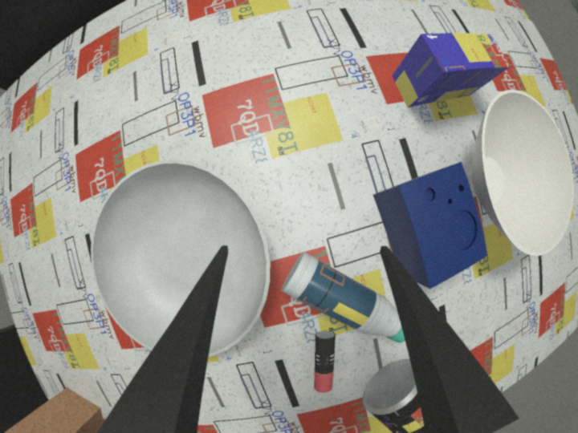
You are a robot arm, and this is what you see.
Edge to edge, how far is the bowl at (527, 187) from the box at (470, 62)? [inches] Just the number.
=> 1.0
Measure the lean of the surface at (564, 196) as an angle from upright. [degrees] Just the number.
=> 24
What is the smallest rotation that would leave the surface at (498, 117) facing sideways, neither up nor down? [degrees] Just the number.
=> 32
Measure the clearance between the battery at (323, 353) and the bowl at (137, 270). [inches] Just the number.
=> 2.8
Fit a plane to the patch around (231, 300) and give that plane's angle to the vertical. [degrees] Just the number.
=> 56
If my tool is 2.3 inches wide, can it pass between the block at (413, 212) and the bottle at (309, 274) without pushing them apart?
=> no
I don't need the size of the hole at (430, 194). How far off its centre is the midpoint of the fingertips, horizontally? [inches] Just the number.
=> 4.4
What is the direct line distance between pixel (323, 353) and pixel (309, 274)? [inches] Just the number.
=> 3.6
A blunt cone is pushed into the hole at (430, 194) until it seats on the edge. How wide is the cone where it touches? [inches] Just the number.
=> 0.4
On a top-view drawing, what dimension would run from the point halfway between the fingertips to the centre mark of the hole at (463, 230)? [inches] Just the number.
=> 5.6
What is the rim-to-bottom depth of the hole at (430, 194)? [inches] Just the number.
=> 0.2
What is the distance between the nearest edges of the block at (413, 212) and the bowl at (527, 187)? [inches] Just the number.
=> 0.4
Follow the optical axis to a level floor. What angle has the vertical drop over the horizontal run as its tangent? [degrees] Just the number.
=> 89
